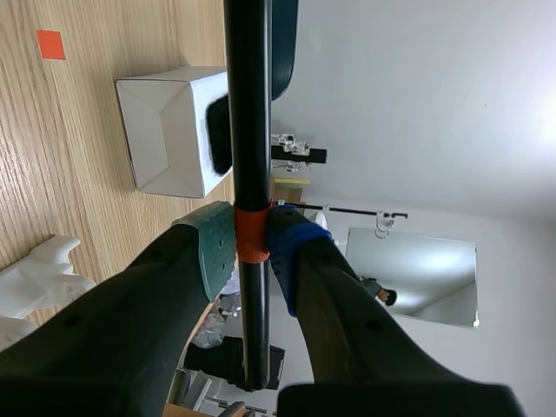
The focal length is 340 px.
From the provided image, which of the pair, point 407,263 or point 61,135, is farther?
point 407,263

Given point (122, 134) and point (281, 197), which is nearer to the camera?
point (122, 134)

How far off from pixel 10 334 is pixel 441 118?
6.254 feet

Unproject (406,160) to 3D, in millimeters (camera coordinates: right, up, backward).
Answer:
(746, 282, -2066)

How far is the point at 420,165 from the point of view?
6.819 feet

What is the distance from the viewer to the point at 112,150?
0.321 m

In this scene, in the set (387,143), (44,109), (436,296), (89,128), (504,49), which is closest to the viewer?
(44,109)

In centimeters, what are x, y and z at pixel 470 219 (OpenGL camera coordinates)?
(134.4, -9.2, -242.7)

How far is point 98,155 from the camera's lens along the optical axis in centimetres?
30.5

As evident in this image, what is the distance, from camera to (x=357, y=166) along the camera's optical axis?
2219 millimetres

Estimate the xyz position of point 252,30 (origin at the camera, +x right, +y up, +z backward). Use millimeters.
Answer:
(-8, 45, -86)

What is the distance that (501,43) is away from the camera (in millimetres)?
1388

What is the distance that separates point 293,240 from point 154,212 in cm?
34.4

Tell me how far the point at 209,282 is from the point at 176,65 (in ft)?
1.220

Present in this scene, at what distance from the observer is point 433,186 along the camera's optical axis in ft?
7.332

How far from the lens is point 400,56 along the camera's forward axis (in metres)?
1.518

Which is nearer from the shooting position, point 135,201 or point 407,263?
point 135,201

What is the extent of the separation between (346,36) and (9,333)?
1.609 m

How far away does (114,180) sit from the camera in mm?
329

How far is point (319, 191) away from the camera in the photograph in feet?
8.622

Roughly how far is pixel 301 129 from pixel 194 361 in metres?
1.652

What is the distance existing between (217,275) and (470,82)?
179.6 cm

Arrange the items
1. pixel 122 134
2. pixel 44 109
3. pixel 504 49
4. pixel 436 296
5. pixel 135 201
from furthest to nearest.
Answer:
pixel 436 296, pixel 504 49, pixel 135 201, pixel 122 134, pixel 44 109
